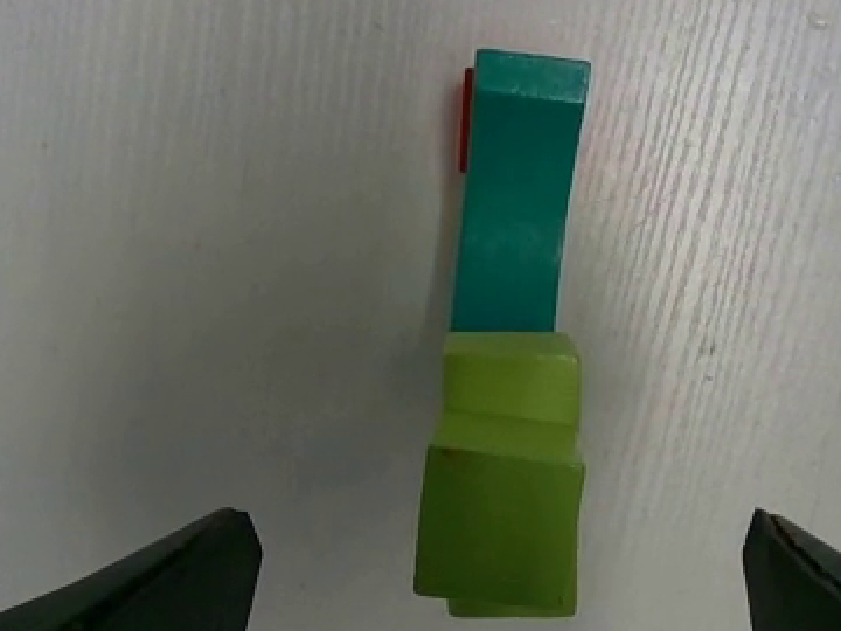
Project the fingertip-to-long teal block at (529,96) vector onto the approach axis: how long is it? Use a full sentence. The approach-axis offset between the TCP and the long teal block at (529,96) is 9.6 cm.
So if I just push forward from here, do I pass within 1 cm of the long teal block at (529,96)? No.
